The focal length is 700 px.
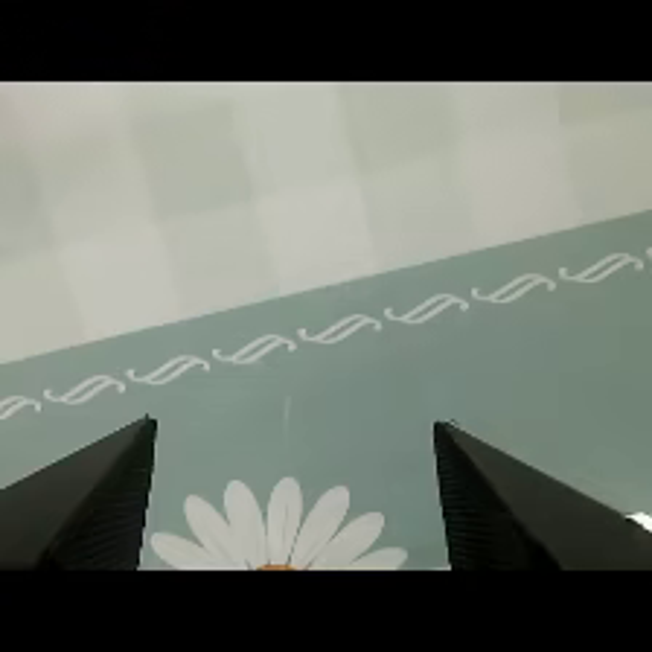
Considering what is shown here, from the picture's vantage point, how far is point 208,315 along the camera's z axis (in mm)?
281

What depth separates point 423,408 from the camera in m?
0.291

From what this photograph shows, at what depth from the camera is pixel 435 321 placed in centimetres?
28.4

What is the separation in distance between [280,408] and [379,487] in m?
0.055

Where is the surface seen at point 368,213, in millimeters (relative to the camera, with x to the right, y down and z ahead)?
(25, -48, 275)

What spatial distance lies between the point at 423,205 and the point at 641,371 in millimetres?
116

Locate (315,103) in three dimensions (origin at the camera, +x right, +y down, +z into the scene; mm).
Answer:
(5, -89, 264)

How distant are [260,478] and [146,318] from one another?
0.082 m

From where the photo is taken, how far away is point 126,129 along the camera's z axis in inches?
10.41

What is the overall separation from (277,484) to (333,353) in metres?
0.061

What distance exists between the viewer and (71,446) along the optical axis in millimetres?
289

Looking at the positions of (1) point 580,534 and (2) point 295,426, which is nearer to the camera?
(1) point 580,534

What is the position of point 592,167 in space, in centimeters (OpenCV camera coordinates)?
(11.3, -6.7, 27.4)

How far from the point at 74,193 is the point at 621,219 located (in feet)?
0.707

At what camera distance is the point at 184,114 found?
10.39 inches

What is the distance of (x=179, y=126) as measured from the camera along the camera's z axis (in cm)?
26.5

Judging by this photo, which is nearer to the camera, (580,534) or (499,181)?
(580,534)

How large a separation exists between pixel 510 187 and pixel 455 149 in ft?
0.088

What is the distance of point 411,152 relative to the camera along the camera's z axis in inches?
10.61

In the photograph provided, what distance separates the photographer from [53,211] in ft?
0.886
